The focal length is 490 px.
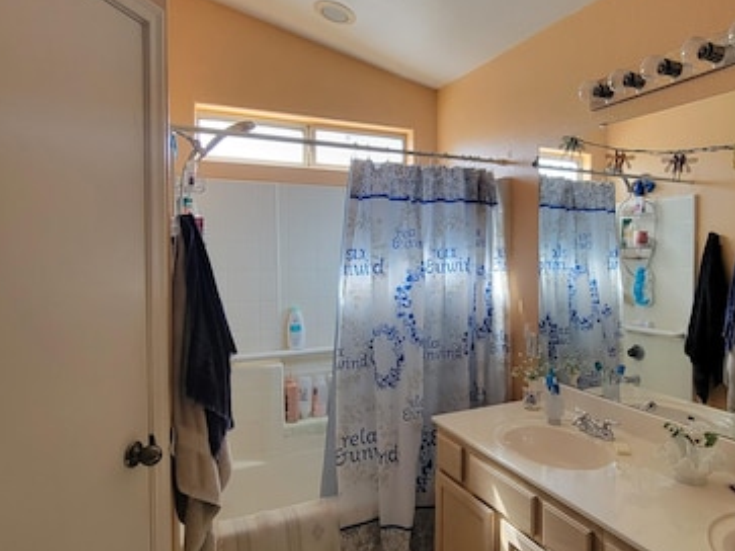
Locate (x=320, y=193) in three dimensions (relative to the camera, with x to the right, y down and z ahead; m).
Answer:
(-0.24, -0.51, 3.13)

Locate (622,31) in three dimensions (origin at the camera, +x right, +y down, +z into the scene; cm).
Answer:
(98, -93, 170)

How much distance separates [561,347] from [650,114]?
42.1 inches

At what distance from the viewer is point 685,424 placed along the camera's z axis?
152 centimetres

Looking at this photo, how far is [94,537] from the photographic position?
123 cm

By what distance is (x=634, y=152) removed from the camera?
1696mm

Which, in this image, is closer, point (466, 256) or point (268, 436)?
point (466, 256)

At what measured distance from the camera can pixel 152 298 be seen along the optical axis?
56.2 inches

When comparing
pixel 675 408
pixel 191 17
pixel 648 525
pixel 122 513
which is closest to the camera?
pixel 648 525

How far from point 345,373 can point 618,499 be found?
1.27 metres

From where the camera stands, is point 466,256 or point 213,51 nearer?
point 466,256

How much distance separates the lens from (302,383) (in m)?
3.14

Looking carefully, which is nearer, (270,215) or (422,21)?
(422,21)

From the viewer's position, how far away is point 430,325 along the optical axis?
2309 millimetres

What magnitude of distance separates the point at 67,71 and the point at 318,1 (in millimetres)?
1715

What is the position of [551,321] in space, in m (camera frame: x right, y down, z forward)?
(0.88, 0.21, 2.17)

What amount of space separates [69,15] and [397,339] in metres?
1.58

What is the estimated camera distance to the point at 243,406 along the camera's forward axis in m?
3.01

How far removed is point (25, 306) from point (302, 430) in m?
2.22

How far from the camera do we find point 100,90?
122 cm

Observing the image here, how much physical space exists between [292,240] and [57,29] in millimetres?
2026

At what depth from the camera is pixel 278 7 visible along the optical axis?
271 centimetres

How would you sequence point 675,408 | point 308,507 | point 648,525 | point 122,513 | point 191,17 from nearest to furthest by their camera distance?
point 648,525
point 122,513
point 675,408
point 308,507
point 191,17
